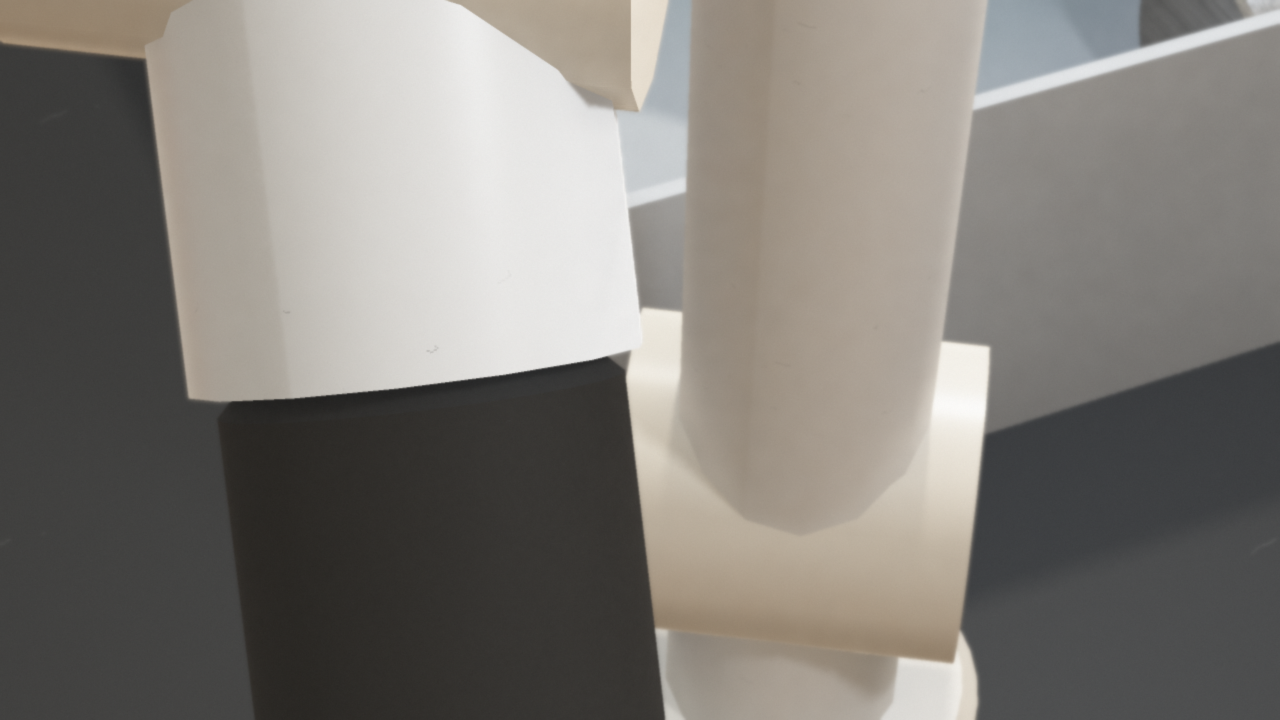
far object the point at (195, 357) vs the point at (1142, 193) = The point at (1142, 193).
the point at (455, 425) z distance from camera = 38.6 cm.
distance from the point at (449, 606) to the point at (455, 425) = 2.0 cm.
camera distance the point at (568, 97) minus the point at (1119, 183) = -47.0 cm.
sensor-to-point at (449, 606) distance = 38.7 cm.
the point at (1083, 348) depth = 90.2 cm.
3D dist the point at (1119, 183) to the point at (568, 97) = 48.7 cm.
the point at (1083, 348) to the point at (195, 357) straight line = 53.0 cm.
